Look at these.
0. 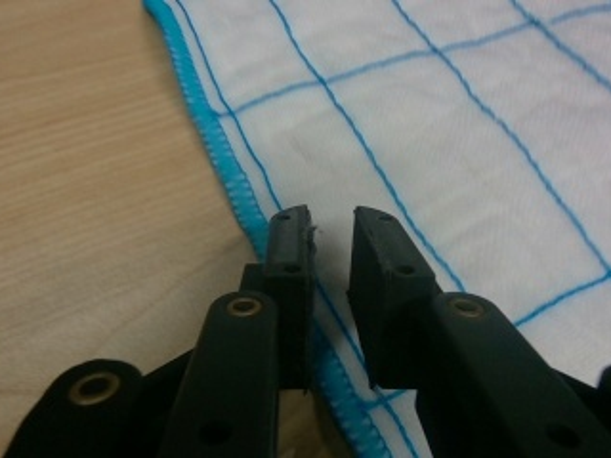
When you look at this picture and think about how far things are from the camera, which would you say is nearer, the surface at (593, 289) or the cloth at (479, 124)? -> the surface at (593, 289)
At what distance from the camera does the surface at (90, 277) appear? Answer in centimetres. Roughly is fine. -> 11 centimetres
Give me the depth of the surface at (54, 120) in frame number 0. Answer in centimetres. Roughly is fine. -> 13 centimetres
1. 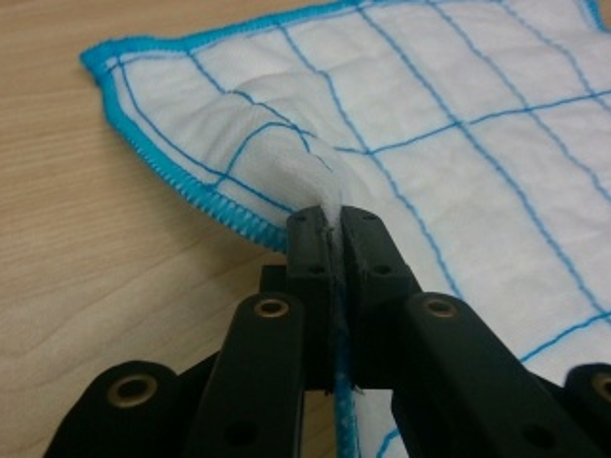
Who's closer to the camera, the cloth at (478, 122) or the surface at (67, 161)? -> the surface at (67, 161)
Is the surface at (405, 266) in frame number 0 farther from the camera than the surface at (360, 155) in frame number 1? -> no
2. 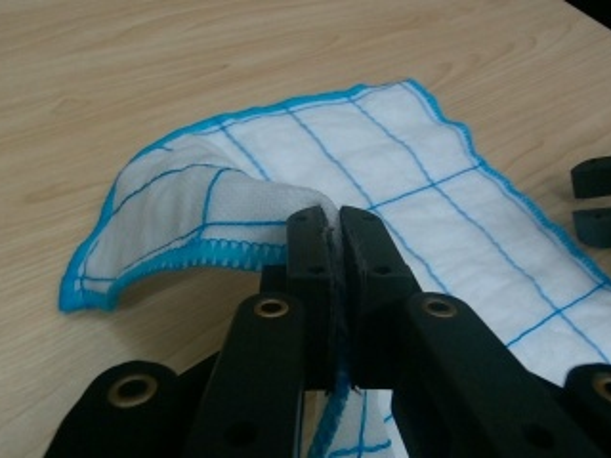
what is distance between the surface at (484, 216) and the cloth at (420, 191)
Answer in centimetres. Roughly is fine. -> 4 centimetres
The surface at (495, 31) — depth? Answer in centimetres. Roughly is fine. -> 38 centimetres
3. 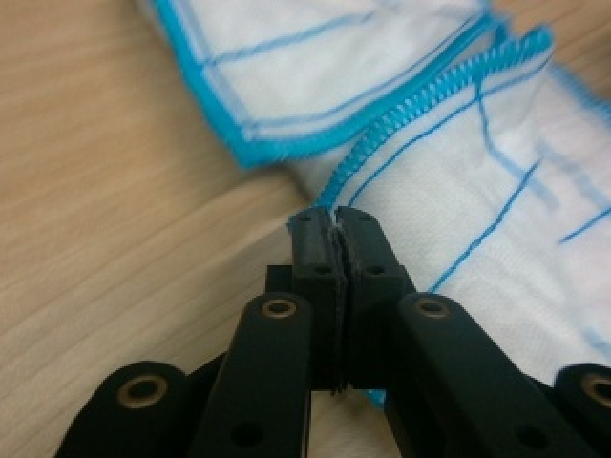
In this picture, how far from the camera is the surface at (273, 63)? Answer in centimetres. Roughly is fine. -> 14 centimetres
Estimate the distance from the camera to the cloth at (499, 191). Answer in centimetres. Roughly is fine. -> 15 centimetres
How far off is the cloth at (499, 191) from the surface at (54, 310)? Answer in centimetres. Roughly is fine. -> 15 centimetres
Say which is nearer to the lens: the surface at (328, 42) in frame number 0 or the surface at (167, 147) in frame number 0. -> the surface at (167, 147) in frame number 0
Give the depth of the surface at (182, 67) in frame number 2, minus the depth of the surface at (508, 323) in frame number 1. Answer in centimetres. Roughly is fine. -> 12 centimetres
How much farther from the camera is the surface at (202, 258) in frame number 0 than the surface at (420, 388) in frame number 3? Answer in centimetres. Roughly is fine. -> 5 centimetres
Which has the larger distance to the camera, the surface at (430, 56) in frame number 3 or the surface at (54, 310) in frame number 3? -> the surface at (430, 56) in frame number 3
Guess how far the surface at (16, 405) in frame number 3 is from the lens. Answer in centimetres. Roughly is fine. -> 10 centimetres
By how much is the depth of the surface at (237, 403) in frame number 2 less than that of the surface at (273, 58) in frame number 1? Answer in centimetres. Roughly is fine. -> 14 centimetres
